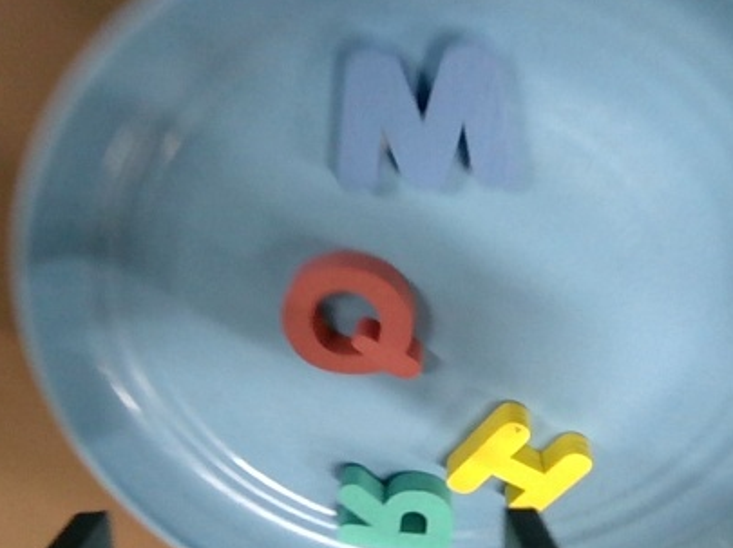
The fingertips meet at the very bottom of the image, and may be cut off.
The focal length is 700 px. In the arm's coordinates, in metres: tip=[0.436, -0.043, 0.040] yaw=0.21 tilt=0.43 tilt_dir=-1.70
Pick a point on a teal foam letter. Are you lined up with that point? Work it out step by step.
Teal foam letter: pixel (397, 510)
Going straight down, the gripper lands at: (333, 419)
Error right in the image: about 0.019 m
Error up in the image: about -0.027 m
Image right, in the arm's axes = (cos(yaw), sin(yaw)) = (cos(0.21), sin(0.21)) = (0.978, 0.208)
Image up, in the arm's axes = (-sin(yaw), cos(yaw)) = (-0.208, 0.978)
Move = error right * image right + error up * image up = 0.019 * (0.978, 0.208) + (-0.027) * (-0.208, 0.978) = (0.024, -0.022) m
New position = tip + move = (0.436, -0.043) + (0.024, -0.022) = (0.460, -0.065) m
Length of the move = sqrt(0.024^2 + (-0.022)^2) = 0.033 m
Lined up (within 0.02 m)? 0.033 >= 0.02, so no
